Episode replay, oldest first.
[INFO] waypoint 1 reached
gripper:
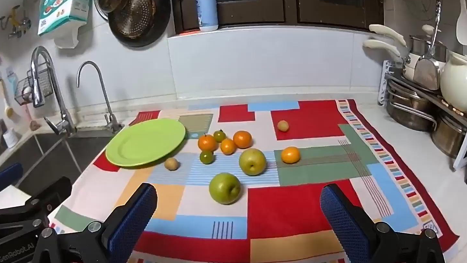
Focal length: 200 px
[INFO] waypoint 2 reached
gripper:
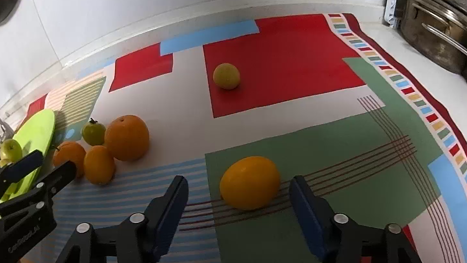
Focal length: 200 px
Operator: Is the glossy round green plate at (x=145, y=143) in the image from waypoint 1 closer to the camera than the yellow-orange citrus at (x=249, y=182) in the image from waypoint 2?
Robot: No
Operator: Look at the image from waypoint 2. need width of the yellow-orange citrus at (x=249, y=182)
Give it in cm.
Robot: 3.9 cm
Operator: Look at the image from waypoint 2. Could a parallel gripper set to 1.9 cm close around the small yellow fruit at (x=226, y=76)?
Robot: No
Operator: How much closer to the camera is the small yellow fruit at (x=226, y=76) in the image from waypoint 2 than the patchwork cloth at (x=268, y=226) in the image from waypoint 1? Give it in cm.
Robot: 6.1 cm
